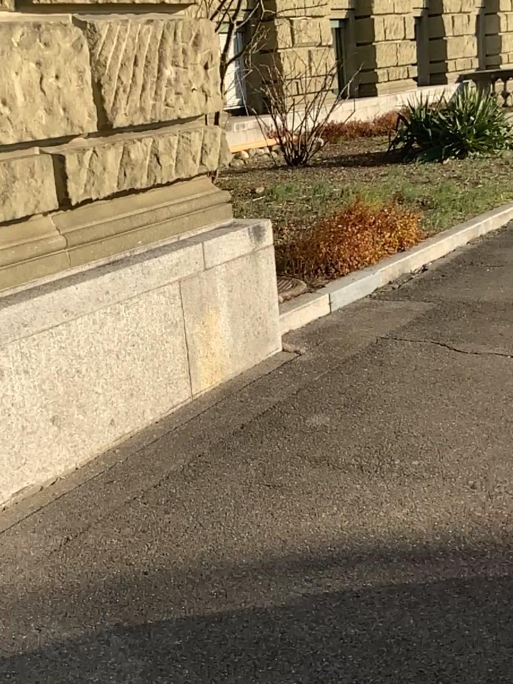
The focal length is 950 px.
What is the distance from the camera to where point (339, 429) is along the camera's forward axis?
3.88 meters

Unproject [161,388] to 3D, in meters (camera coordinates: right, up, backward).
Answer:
(-0.42, -0.21, -4.18)

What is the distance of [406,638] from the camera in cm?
254

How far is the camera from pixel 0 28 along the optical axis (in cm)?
337

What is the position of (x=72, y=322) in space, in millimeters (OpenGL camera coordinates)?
(-712, 75, -3633)

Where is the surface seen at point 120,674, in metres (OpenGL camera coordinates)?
(-0.35, -0.84, -2.46)

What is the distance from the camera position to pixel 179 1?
4.20 metres

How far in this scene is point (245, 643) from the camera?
256 centimetres

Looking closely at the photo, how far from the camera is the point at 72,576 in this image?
2.93m

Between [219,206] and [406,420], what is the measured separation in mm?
1412

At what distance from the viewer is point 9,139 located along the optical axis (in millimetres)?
3465

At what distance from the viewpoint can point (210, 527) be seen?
317 cm

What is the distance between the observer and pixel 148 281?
3987mm

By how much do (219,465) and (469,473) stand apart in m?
0.92
